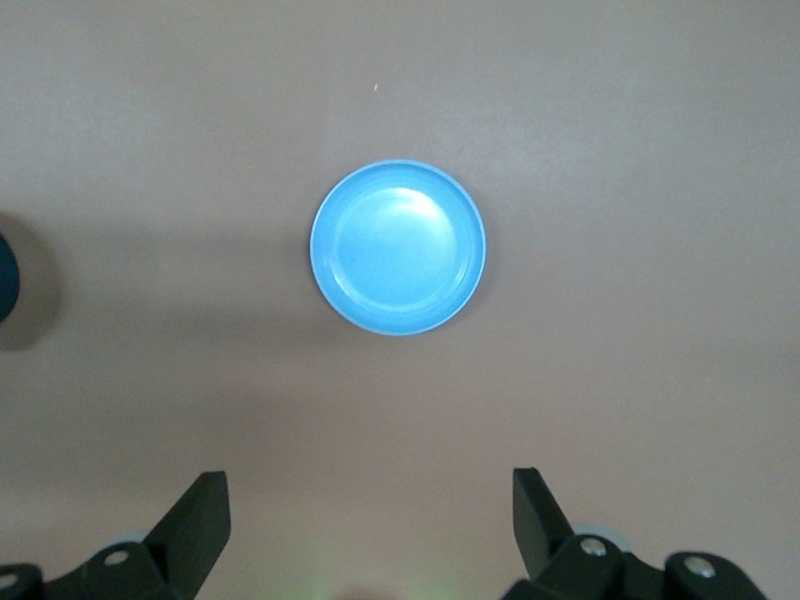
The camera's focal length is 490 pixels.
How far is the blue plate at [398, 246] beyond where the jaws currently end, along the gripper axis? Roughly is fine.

Approx. 41 centimeters.

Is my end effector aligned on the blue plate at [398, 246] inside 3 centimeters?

No.

